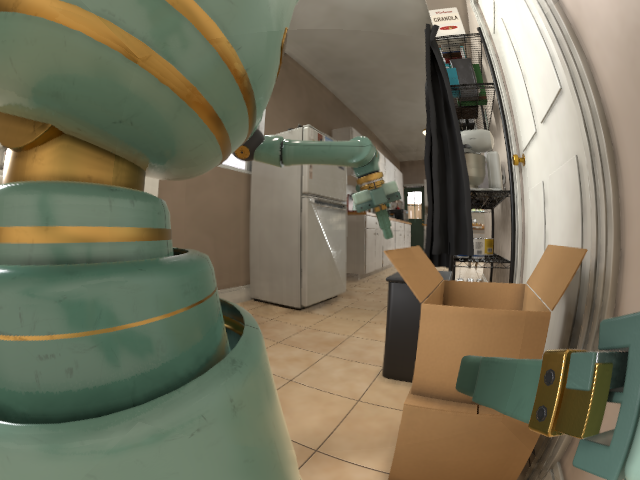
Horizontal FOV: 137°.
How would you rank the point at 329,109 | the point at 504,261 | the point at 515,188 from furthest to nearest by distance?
1. the point at 329,109
2. the point at 504,261
3. the point at 515,188

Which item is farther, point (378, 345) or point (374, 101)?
point (374, 101)

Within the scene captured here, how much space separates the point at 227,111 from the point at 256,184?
7.334ft

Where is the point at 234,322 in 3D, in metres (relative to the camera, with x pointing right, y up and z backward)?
(-0.091, -0.088, -0.267)

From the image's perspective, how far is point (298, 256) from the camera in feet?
6.663

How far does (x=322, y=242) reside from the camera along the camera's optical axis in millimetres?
2163

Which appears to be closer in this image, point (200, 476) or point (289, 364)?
point (200, 476)

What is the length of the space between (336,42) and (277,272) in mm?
2587

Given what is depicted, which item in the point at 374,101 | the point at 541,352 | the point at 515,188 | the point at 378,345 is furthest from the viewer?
the point at 374,101

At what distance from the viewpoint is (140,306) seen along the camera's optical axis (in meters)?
0.098

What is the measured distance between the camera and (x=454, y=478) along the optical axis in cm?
36.7

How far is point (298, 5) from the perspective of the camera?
1.870 meters

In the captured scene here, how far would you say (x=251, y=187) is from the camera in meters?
2.312

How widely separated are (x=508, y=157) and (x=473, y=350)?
1.105 meters

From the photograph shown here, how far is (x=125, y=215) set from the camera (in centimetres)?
12.1

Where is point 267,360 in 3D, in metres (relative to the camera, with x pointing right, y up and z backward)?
(-0.037, -0.085, -0.174)

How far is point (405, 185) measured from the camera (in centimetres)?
739.7

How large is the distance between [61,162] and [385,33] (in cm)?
319.0

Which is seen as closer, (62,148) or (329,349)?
(62,148)

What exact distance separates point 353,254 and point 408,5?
3057mm

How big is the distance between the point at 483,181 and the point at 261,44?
1528mm

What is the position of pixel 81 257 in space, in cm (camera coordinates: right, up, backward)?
(-11.8, -0.9, -9.5)

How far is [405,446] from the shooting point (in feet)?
1.413
